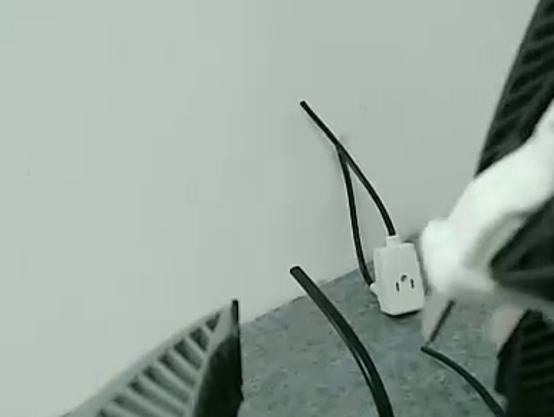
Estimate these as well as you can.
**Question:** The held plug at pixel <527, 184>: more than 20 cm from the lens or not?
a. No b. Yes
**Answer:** a.

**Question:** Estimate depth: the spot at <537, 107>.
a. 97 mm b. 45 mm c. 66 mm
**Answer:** a.

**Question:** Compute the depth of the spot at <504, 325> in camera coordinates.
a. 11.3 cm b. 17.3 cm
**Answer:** a.

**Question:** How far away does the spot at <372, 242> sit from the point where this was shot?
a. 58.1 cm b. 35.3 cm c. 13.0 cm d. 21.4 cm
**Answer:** a.

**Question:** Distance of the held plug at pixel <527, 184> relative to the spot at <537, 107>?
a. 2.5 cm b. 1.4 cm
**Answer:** b.

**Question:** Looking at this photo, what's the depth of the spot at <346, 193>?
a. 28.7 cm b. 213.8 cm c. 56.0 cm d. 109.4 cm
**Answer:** c.

